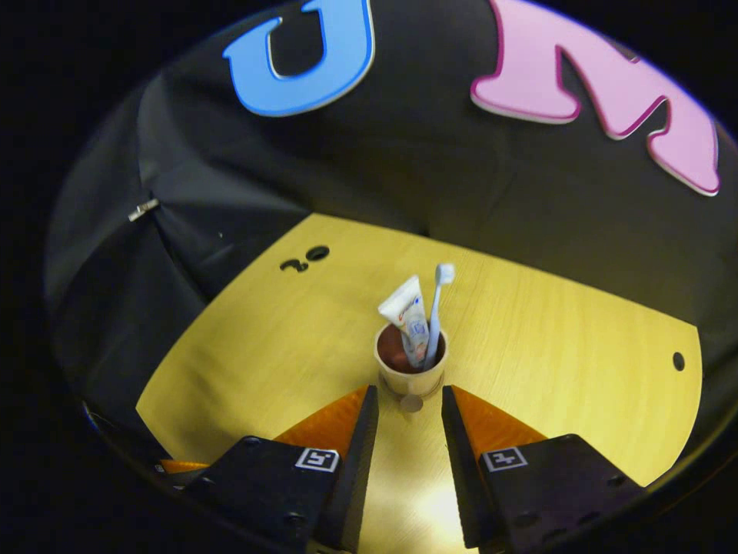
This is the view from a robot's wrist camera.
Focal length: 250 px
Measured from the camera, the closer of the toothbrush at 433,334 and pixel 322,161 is the toothbrush at 433,334.
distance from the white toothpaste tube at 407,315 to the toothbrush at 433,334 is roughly forty-nine millimetres
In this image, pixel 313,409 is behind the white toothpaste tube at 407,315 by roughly seventy-eight millimetres.
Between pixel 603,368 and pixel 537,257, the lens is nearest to pixel 603,368.
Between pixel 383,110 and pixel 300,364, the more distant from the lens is pixel 300,364.
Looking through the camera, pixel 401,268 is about four hundred sixty millimetres away.
